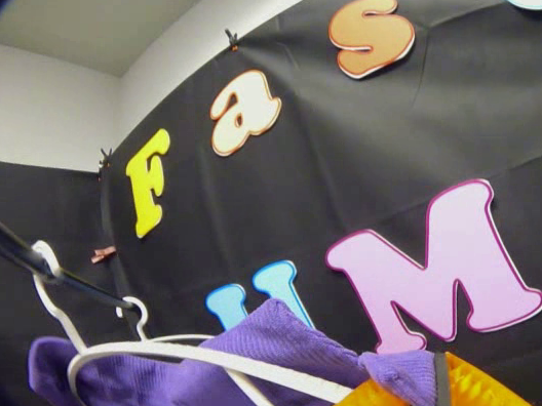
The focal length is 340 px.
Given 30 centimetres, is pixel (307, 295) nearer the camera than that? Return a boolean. False
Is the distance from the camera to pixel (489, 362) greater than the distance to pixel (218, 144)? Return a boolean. False
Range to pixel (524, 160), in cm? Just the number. 41.5
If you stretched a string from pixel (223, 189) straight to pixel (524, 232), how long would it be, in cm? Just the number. 68.6
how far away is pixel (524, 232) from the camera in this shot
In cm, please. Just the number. 40.0
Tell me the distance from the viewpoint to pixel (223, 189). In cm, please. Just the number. 84.3
